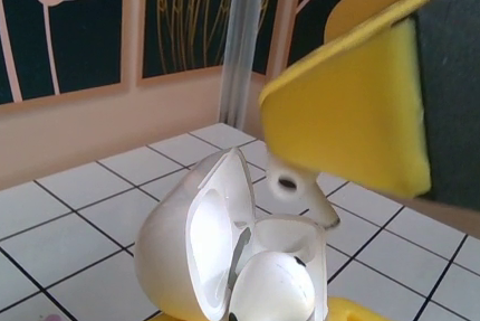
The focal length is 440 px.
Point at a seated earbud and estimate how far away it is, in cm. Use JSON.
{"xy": [274, 291], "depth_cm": 7.5}
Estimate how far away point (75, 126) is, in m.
0.65
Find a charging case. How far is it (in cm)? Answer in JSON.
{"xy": [204, 224], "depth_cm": 8.3}
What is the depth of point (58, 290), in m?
0.44
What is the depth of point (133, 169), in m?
0.68
